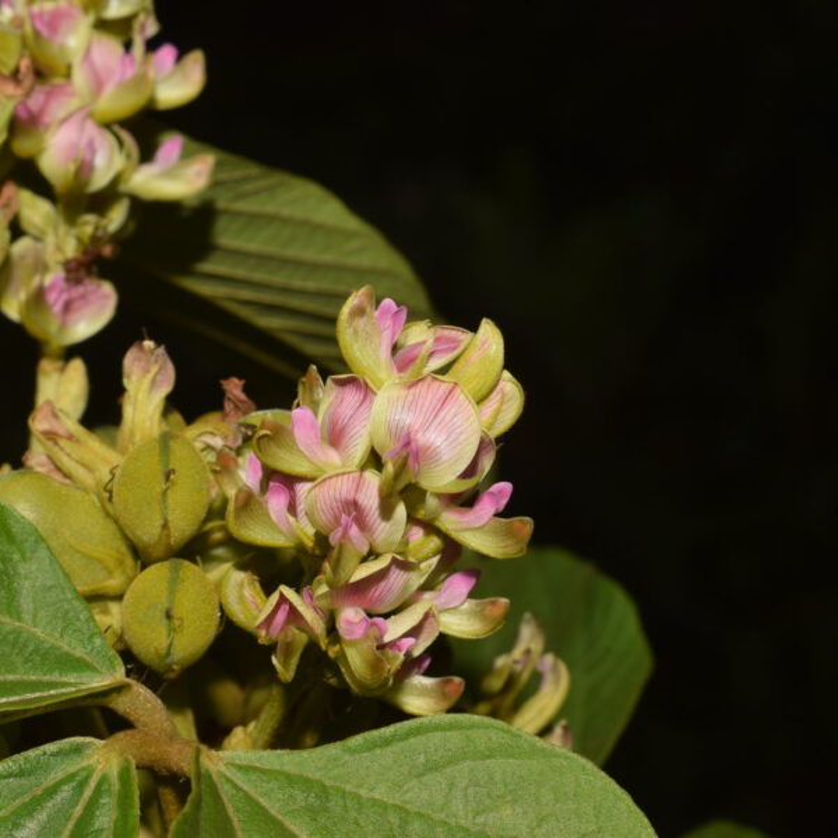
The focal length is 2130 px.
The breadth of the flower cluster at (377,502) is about 0.026 m.
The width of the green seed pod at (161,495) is 0.008 m.
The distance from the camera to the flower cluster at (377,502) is 0.172 m.
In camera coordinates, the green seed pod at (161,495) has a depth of 0.181 m.
